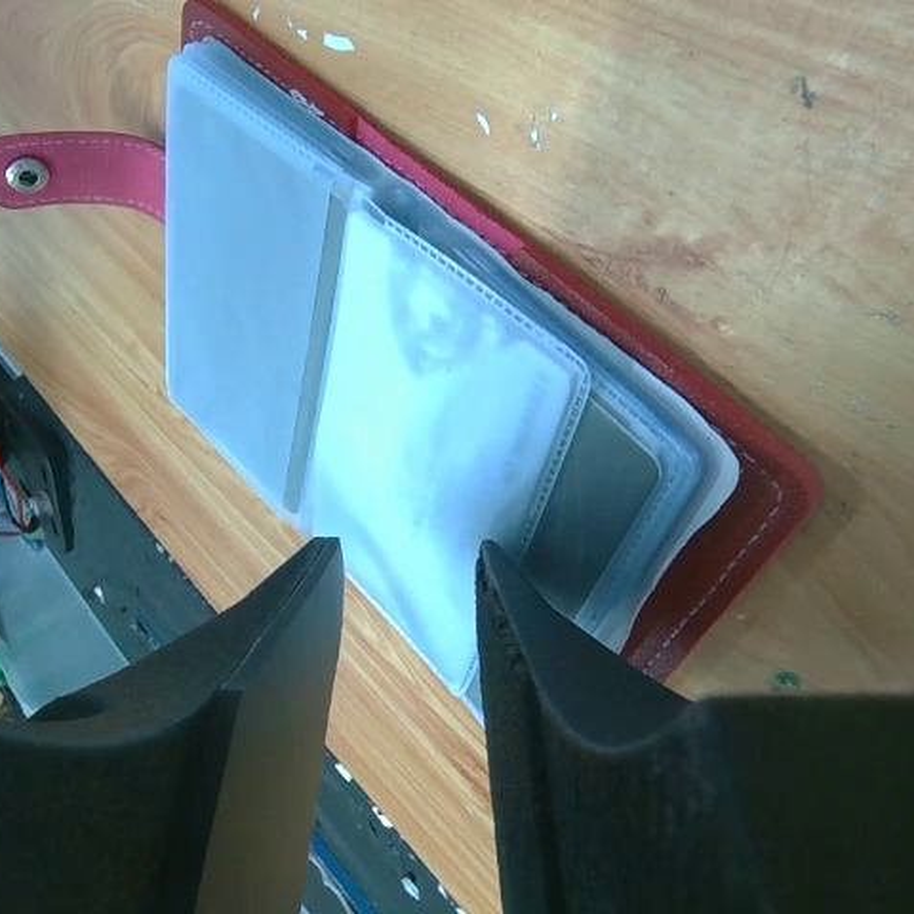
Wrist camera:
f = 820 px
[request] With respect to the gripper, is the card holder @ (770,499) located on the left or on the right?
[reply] right
